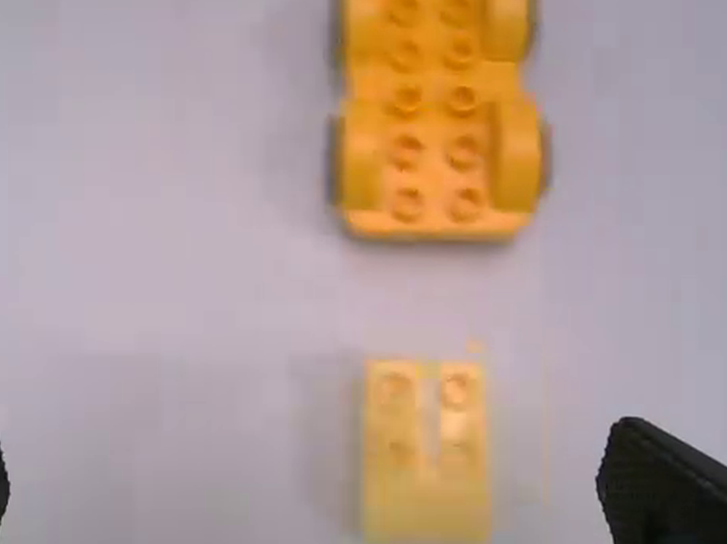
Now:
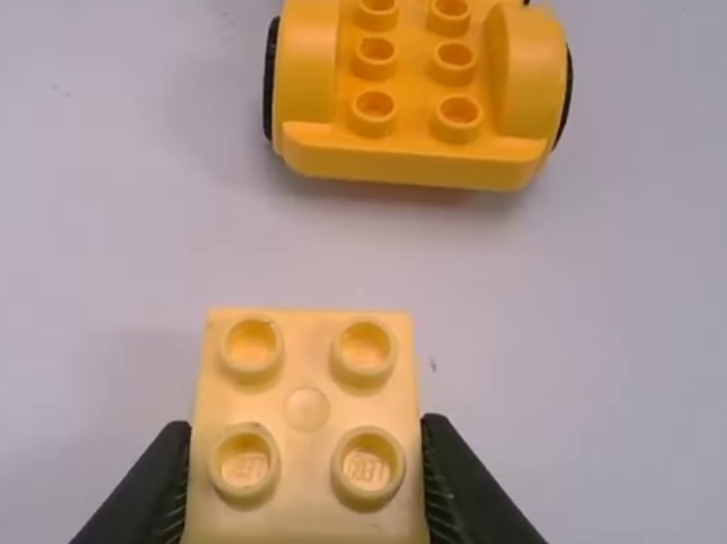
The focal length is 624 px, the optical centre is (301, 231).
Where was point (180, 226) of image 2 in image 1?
[279, 271]
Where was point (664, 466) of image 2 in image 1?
[598, 417]
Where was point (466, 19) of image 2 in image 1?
[474, 108]
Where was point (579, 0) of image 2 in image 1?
[576, 21]
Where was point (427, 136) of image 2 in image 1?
[446, 217]
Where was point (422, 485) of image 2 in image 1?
on the gripper
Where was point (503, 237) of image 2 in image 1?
[503, 261]
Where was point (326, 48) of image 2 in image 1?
[373, 165]
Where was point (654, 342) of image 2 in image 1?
[602, 334]
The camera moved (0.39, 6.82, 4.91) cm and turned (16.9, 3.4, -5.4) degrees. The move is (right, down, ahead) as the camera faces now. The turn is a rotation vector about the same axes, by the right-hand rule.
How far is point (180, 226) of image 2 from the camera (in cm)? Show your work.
In image 1: (279, 271)
Lens distortion: small
Corrected for the turn = (279, 271) rotated by (-16.9, -3.4, 5.4) degrees = (226, 461)
Disparity in y = 461 - 226 = 235 px
Pixels from centre = 461 - 231 = 230 px
Depth = (focal length × move down - pixels from centre × move ahead) / disparity = (624 × 6.82 - 230 × 4.91) / 235 = (4255.68 - 1129.3) / 235 = 3126.38 / 235 = 13.3 cm
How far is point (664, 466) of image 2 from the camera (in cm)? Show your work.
In image 1: (598, 417)
Lens distortion: small
Corrected for the turn = (598, 417) rotated by (-16.9, -3.4, 5.4) degrees = (565, 666)
Disparity in y = 666 - 466 = 200 px
Pixels from centre = 666 - 231 = 435 px
Depth = (focal length × move down - pixels from centre × move ahead) / disparity = (624 × 6.82 - 435 × 4.91) / 200 = (4255.68 - 2135.85) / 200 = 2119.83 / 200 = 10.6 cm
